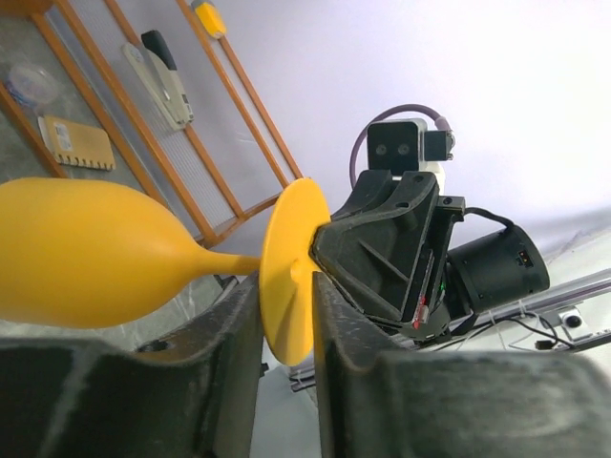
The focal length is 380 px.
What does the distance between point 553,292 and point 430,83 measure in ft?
1.573

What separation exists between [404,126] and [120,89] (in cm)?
43.9

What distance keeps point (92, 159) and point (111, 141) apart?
86mm

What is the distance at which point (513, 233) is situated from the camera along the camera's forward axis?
0.289 metres

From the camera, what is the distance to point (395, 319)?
0.674ft

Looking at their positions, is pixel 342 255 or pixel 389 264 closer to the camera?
pixel 342 255

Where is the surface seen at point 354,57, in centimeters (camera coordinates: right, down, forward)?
(9.2, -31.9, 68.1)

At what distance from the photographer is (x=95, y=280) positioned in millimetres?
145

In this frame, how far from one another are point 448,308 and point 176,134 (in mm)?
527

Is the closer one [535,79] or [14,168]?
[14,168]

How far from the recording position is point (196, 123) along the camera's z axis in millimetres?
754

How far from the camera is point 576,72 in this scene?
67.6 centimetres

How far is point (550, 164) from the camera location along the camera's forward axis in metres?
0.739

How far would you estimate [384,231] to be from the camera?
0.707 feet

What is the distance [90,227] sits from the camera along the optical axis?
14.3cm

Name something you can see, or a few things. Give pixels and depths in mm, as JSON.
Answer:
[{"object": "tan card", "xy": [76, 143], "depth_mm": 600}]

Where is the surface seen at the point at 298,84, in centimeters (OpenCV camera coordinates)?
(-1.2, -27.7, 70.3)

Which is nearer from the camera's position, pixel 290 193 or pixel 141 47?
pixel 290 193
